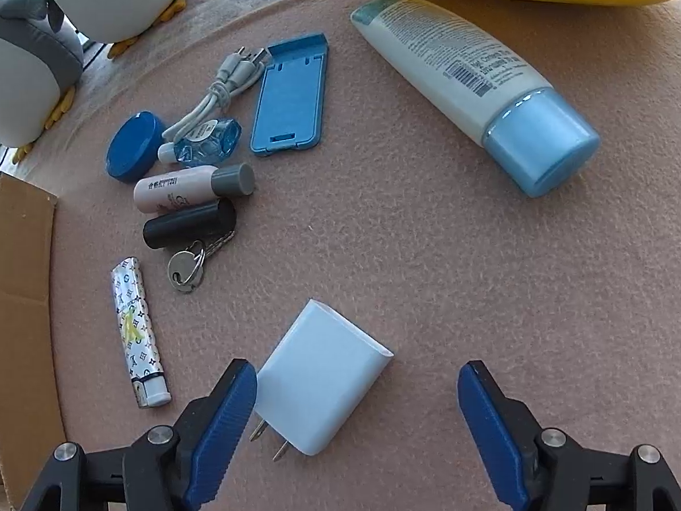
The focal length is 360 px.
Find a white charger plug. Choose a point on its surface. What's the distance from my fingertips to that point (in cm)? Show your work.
Where the fingertips would meet: at (358, 369), depth ≈ 12.9 cm
White charger plug: at (323, 367), depth ≈ 11.6 cm
Ahead = object depth - fingertip depth = 11.6 - 12.9 = -1.3 cm
Right of the fingertips ≈ -1.2 cm
Down from the fingertips ≈ -0.5 cm
Distance = √(ahead² + right² + down²) = √((-1.3)² + (-1.2)² + (-0.5)²) = 1.8 cm
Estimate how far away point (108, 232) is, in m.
0.191
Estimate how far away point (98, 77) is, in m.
0.259
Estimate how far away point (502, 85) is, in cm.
11.3
